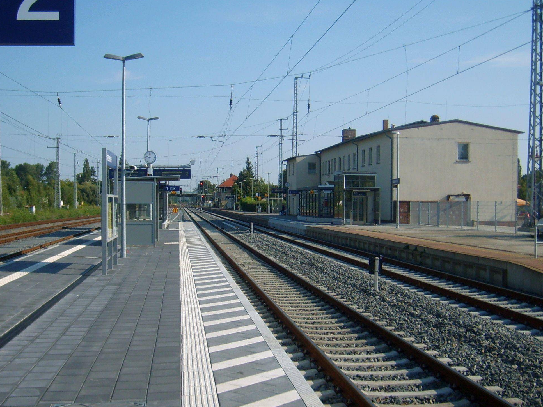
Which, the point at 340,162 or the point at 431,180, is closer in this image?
the point at 431,180

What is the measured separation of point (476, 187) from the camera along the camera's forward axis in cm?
4263

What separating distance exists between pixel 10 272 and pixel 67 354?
8156mm

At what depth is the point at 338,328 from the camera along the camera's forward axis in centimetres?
842

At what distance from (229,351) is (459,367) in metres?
2.71

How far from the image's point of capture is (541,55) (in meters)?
23.1

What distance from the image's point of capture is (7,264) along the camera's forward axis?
15.0 metres

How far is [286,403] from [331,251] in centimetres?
1765

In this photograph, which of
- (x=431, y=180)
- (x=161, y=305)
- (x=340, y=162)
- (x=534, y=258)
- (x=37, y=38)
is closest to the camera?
(x=37, y=38)

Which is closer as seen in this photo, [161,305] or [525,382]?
[525,382]

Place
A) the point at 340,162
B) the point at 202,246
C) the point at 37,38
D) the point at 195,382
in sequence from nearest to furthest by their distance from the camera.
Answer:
the point at 195,382 < the point at 37,38 < the point at 202,246 < the point at 340,162

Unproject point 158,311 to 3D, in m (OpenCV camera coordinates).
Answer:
(-1.93, 1.84, 9.10)

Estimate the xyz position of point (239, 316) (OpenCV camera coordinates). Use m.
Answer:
(-0.54, 1.89, 8.99)

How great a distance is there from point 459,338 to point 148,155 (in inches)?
1253

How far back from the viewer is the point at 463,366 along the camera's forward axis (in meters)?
6.26

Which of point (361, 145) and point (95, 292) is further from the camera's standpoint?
point (361, 145)

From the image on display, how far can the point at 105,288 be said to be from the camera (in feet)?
37.8

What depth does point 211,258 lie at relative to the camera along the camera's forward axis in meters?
18.7

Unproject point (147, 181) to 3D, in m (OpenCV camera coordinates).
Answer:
(-4.98, -0.87, 21.53)

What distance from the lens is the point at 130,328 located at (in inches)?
307

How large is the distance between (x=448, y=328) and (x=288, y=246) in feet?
53.6

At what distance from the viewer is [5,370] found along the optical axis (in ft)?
18.7

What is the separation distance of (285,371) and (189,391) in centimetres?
120
